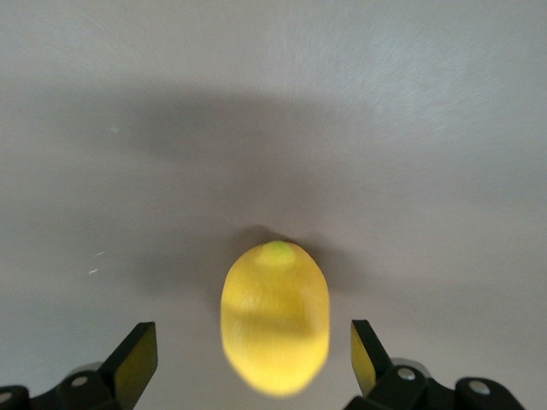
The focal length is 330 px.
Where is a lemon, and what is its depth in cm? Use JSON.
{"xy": [274, 303], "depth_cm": 16.4}
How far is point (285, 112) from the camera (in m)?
0.184
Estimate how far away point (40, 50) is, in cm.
18.5
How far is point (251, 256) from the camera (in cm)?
18.0
